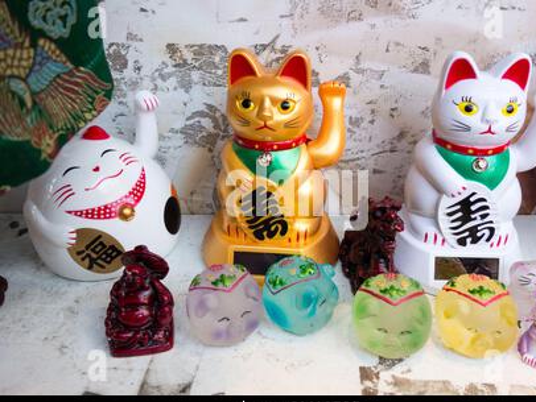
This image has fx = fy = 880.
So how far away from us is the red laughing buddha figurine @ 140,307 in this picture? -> Approximately 45.0cm.
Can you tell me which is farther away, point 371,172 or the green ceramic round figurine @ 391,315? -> Point 371,172.
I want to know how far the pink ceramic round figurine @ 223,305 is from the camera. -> Approximately 45.3cm.
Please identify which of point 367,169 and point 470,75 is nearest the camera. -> Point 470,75.
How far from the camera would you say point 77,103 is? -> Approximately 40.8cm.
